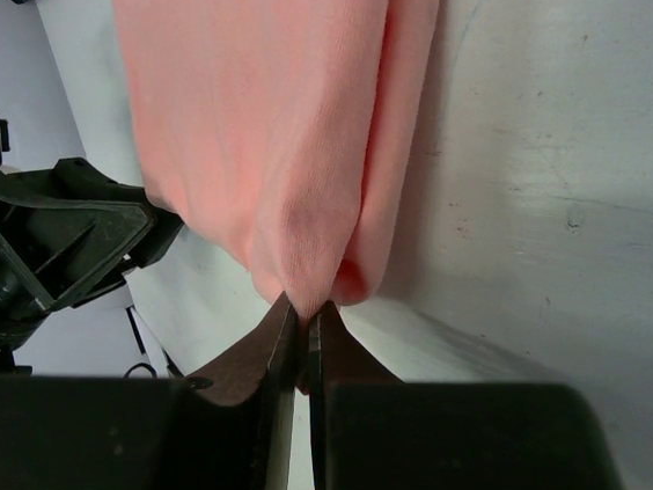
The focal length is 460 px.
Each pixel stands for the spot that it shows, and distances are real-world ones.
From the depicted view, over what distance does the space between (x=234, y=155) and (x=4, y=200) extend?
17.0 centimetres

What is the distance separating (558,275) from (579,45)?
4.8 cm

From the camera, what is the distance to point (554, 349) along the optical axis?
109 mm

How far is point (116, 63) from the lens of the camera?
37.1cm

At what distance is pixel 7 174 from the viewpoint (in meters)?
0.29

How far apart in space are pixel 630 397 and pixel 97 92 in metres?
0.52

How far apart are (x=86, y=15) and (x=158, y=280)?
27.5 cm

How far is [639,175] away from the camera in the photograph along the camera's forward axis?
83mm

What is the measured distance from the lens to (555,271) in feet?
0.34

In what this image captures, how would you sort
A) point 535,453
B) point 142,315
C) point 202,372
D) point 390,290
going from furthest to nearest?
point 142,315 → point 390,290 → point 202,372 → point 535,453

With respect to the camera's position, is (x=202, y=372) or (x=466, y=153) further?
(x=466, y=153)

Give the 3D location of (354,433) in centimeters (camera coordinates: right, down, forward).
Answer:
(0.2, 1.4, 3.3)

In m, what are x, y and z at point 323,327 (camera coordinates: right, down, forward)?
(-0.001, 0.020, 0.109)

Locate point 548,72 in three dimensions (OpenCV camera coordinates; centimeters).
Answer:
(4.4, -3.5, 9.1)

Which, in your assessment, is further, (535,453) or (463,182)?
(463,182)

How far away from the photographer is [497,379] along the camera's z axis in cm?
12.8

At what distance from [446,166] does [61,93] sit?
2.486 feet

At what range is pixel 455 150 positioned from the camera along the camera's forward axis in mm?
116

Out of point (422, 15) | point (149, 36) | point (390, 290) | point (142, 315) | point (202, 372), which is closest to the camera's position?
point (202, 372)

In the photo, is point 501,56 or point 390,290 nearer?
point 501,56

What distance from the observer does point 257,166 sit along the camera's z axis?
17.9 cm

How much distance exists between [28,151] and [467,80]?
0.77 meters

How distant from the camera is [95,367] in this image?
80.8cm
